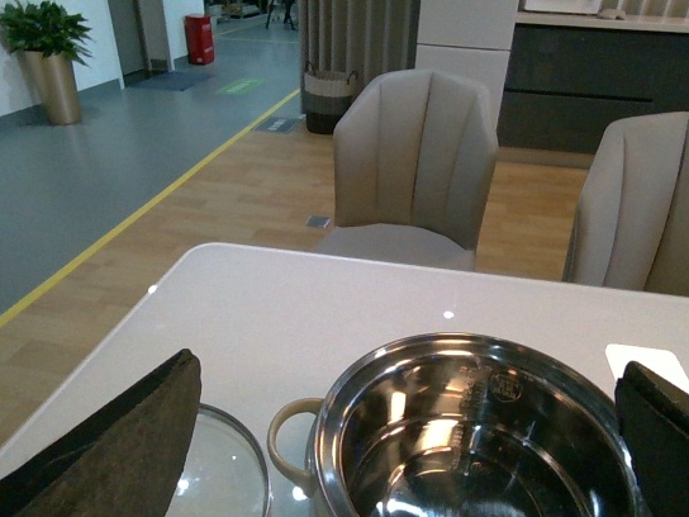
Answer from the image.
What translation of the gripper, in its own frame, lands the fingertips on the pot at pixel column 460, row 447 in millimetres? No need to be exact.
83 right, 303 down, 237 forward
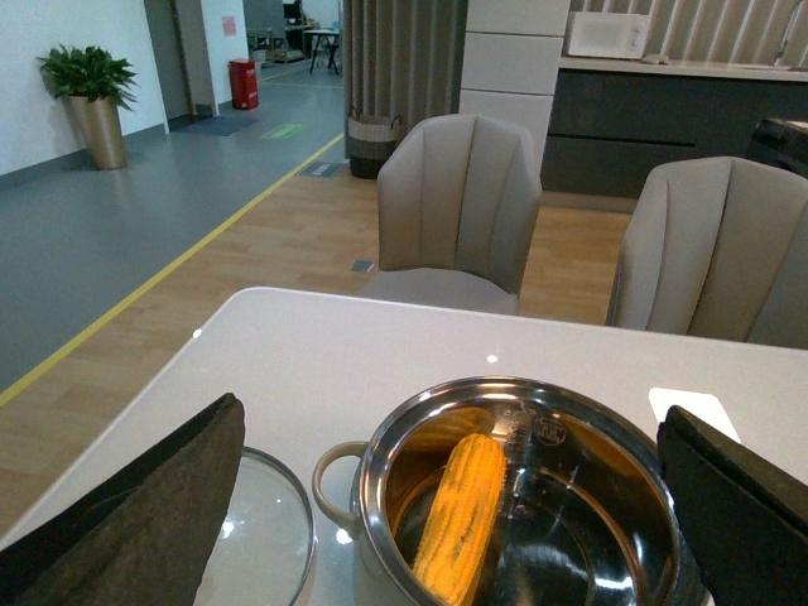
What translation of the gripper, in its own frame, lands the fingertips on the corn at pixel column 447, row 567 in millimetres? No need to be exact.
21 right, 250 down, 129 forward
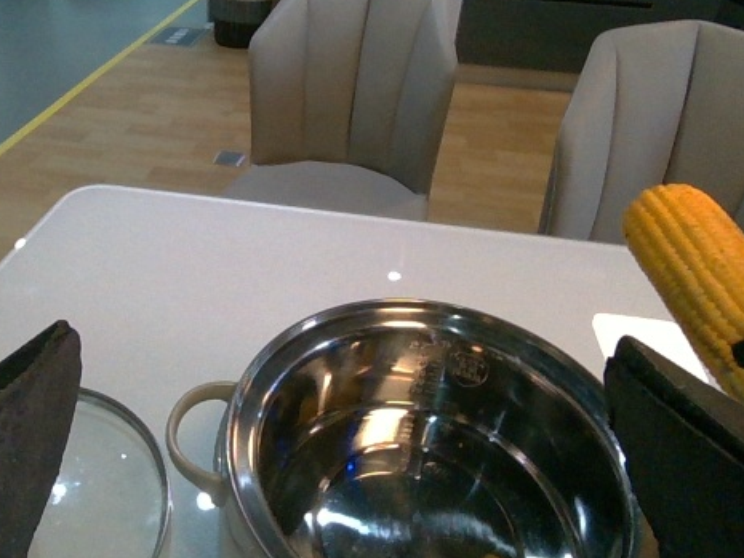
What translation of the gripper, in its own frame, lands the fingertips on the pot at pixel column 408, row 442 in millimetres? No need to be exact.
82 right, 300 down, 237 forward
